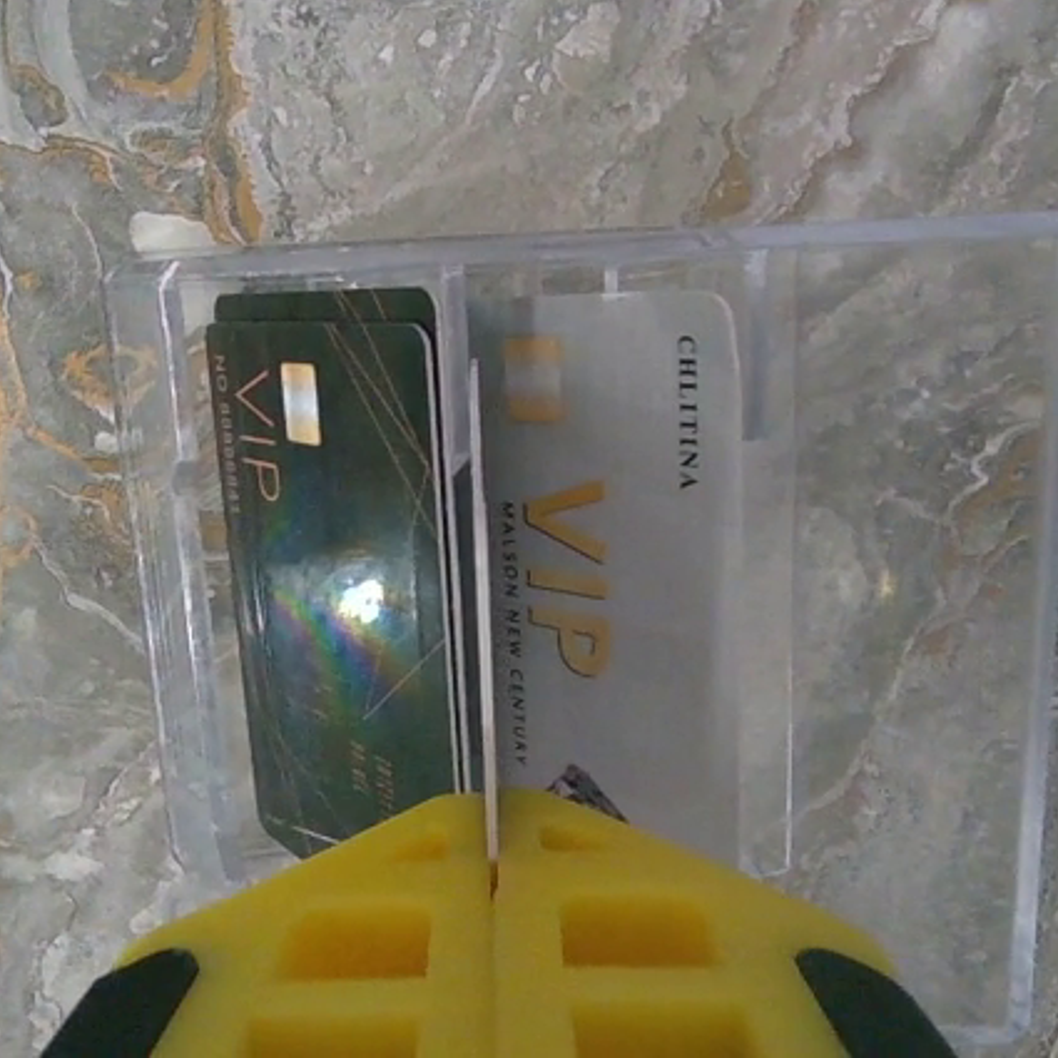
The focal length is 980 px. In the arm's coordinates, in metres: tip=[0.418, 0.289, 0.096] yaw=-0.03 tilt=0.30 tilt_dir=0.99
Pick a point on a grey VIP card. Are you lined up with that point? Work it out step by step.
Grey VIP card: at (631, 563)
Where the gripper would land: (446, 703)
Error right in the image ≈ 0.023 m
Error up in the image ≈ 0.018 m
Image right, in the arm's axes = (cos(yaw), sin(yaw)) = (cos(-0.03), sin(-0.03)) = (1.000, -0.030)
Image up, in the arm's axes = (-sin(yaw), cos(yaw)) = (0.030, 1.000)
Move = error right × image right + error up × image up = 0.023 × (1.000, -0.030) + 0.018 × (0.030, 1.000) = (0.024, 0.017) m
Target = tip + move = (0.418, 0.289) + (0.024, 0.017) = (0.442, 0.306) m
Length of the move = √(0.024² + 0.017²) = 0.029 m
Lined up (within 0.02 m)? 0.029 ≥ 0.02, so no
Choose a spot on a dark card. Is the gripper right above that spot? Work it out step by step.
Dark card: at (334, 586)
Where the gripper would land: (446, 703)
Error right in the image ≈ -0.012 m
Error up in the image ≈ 0.012 m
Image right, in the arm's axes = (cos(yaw), sin(yaw)) = (cos(-0.03), sin(-0.03)) = (1.000, -0.030)
Image up, in the arm's axes = (-sin(yaw), cos(yaw)) = (0.030, 1.000)
Move = error right × image right + error up × image up = -0.012 × (1.000, -0.030) + 0.012 × (0.030, 1.000) = (-0.012, 0.012) m
Target = tip + move = (0.418, 0.289) + (-0.012, 0.012) = (0.406, 0.301) m
Length of the move = √((-0.012)² + 0.012²) = 0.017 m
Lined up (within 0.02 m)? 0.017 < 0.02, so yes
